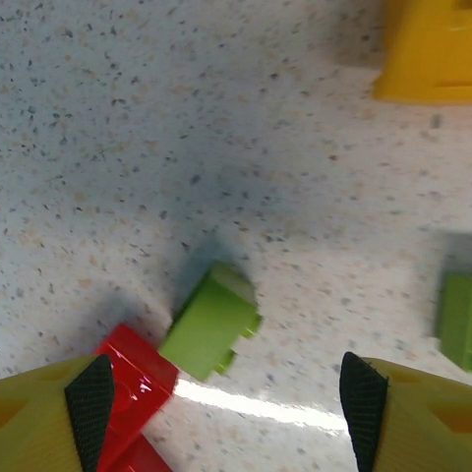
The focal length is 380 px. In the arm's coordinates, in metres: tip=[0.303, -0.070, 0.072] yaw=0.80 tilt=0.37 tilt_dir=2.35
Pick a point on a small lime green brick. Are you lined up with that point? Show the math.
Small lime green brick: pixel (210, 323)
Where the gripper would land: (227, 330)
Offset right in the picture: about -0.004 m
Offset up in the picture: about 0.003 m
Picture right, in the arm's axes = (cos(yaw), sin(yaw)) = (cos(0.80), sin(0.80)) = (0.697, 0.717)
Picture up, in the arm's axes = (-sin(yaw), cos(yaw)) = (-0.717, 0.697)
Move = offset right * picture right + offset up * picture up = -0.004 * (0.697, 0.717) + 0.003 * (-0.717, 0.697) = (-0.005, -0.001) m
Target = tip + move = (0.303, -0.070) + (-0.005, -0.001) = (0.298, -0.071) m
Distance to move = sqrt((-0.005)^2 + (-0.001)^2) = 0.005 m
Lined up (within 0.02 m)? 0.005 < 0.02, so yes
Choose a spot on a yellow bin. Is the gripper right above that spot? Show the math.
Yellow bin: pixel (458, 59)
Where the gripper would land: (227, 330)
Offset right in the picture: about 0.066 m
Offset up in the picture: about 0.082 m
Picture right, in the arm's axes = (cos(yaw), sin(yaw)) = (cos(0.80), sin(0.80)) = (0.697, 0.717)
Picture up, in the arm's axes = (-sin(yaw), cos(yaw)) = (-0.717, 0.697)
Move = offset right * picture right + offset up * picture up = 0.066 * (0.697, 0.717) + 0.082 * (-0.717, 0.697) = (-0.013, 0.104) m
Target = tip + move = (0.303, -0.070) + (-0.013, 0.104) = (0.290, 0.034) m
Distance to move = sqrt((-0.013)^2 + 0.104^2) = 0.105 m
Lined up (within 0.02 m)? 0.105 >= 0.02, so no
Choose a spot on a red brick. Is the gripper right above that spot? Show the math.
Red brick: pixel (131, 378)
Where the gripper would land: (227, 330)
Offset right in the picture: about -0.034 m
Offset up in the picture: about -0.020 m
Picture right, in the arm's axes = (cos(yaw), sin(yaw)) = (cos(0.80), sin(0.80)) = (0.697, 0.717)
Picture up, in the arm's axes = (-sin(yaw), cos(yaw)) = (-0.717, 0.697)
Move = offset right * picture right + offset up * picture up = -0.034 * (0.697, 0.717) + (-0.020) * (-0.717, 0.697) = (-0.009, -0.038) m
Target = tip + move = (0.303, -0.070) + (-0.009, -0.038) = (0.294, -0.108) m
Distance to move = sqrt((-0.009)^2 + (-0.038)^2) = 0.039 m
Lined up (within 0.02 m)? 0.039 >= 0.02, so no
